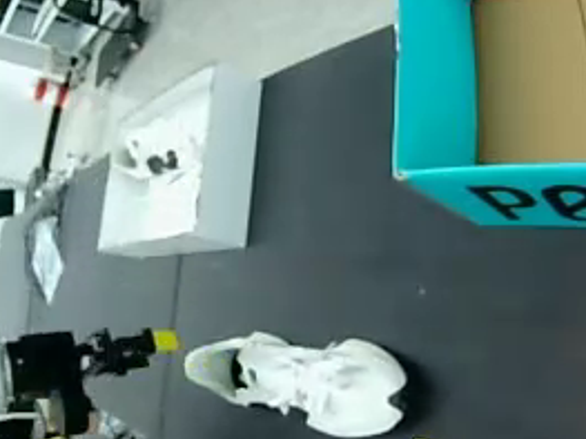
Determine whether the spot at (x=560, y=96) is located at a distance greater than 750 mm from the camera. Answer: no
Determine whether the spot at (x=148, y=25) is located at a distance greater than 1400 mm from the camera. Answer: yes
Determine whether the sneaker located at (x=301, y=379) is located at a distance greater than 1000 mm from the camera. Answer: no
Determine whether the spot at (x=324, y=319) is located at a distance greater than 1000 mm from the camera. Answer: no
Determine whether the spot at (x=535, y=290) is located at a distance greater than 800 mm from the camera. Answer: no
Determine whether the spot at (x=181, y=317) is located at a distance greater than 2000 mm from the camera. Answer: no
